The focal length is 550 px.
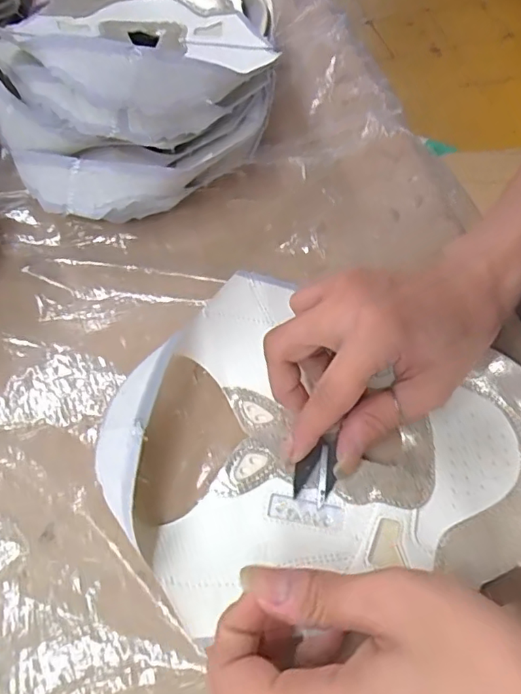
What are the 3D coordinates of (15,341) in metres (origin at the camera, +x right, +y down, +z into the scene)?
(-0.137, -0.004, 0.313)

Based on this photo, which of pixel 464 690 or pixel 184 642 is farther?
pixel 184 642

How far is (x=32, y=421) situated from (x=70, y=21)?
0.283m

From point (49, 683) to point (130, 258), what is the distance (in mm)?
221

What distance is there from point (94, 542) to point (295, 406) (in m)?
0.114

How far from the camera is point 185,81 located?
28.4cm

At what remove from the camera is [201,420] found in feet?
0.982

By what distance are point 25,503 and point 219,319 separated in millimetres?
132

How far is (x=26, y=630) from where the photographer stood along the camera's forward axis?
10.33 inches

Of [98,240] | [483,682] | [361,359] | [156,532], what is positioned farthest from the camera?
[98,240]

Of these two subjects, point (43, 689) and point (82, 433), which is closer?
point (43, 689)

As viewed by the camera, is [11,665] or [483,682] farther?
[11,665]

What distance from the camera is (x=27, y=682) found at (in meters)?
0.252

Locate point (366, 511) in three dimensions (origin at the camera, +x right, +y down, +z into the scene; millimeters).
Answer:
(51, 78, 270)

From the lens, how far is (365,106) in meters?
0.405

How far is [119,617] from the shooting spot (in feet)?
0.854

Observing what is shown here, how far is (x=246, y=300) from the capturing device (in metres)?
0.309

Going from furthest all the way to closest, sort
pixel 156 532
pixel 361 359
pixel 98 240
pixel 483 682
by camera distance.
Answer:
pixel 98 240
pixel 156 532
pixel 361 359
pixel 483 682

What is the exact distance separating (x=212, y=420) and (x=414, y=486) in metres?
0.108

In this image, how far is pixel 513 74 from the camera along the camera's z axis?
138.7cm

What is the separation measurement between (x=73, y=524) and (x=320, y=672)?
0.451ft

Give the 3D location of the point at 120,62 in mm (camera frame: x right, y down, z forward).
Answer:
(-72, -146, 271)

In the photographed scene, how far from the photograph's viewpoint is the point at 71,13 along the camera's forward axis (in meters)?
0.383
